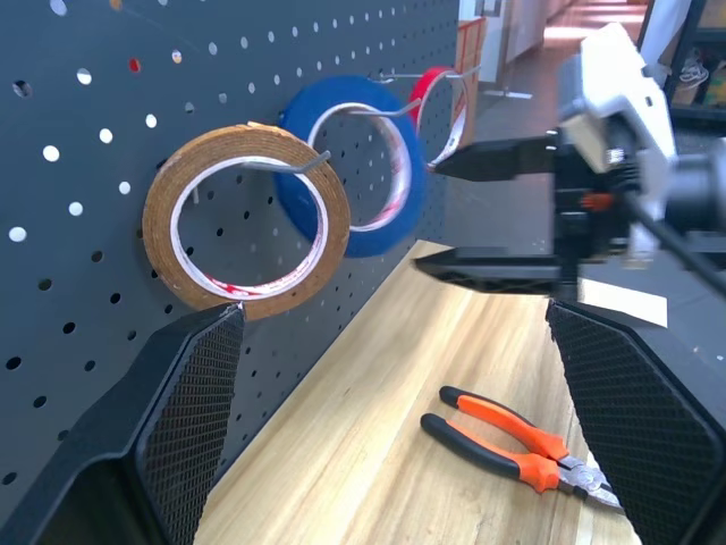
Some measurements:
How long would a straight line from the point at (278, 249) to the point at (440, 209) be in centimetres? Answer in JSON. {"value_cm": 36.1}
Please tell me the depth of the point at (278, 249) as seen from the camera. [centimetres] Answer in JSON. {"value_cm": 31.4}
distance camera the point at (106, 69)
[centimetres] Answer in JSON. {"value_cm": 18.5}
